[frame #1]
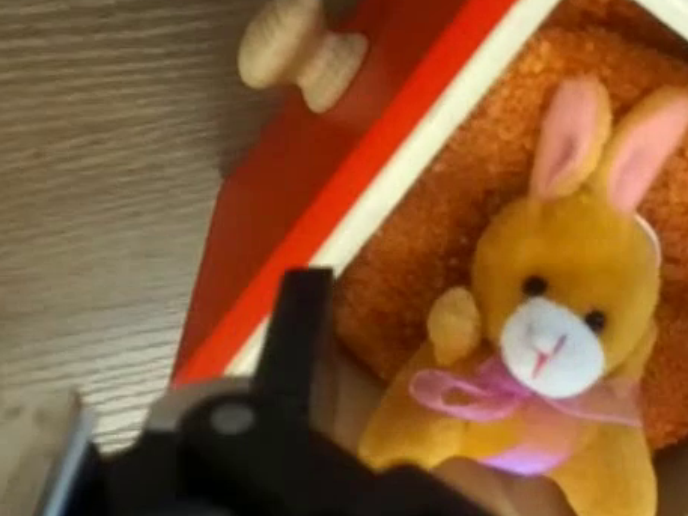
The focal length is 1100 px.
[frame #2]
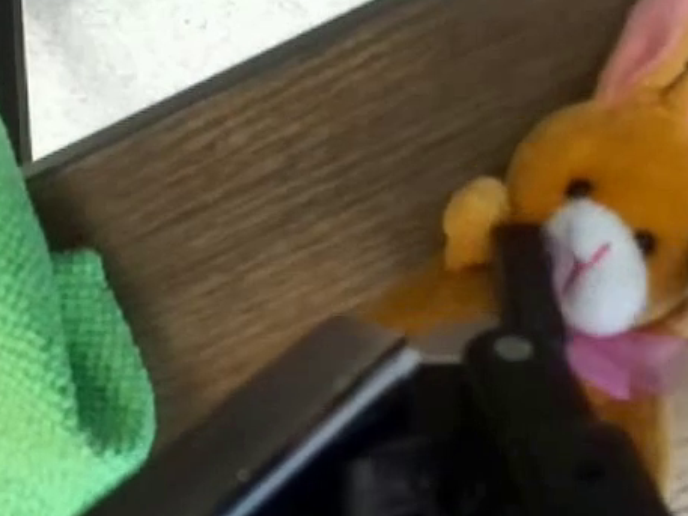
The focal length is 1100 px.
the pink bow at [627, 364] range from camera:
17.5 cm
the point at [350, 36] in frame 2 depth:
20.4 cm
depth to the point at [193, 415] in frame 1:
11.7 cm
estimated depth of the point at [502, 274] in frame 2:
15.3 cm
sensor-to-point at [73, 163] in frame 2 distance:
21.9 cm
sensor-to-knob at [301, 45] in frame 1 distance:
23.8 cm
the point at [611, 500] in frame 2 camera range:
9.3 cm
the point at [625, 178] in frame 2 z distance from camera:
17.6 cm
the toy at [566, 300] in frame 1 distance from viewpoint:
21.9 cm
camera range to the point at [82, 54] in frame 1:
28.8 cm
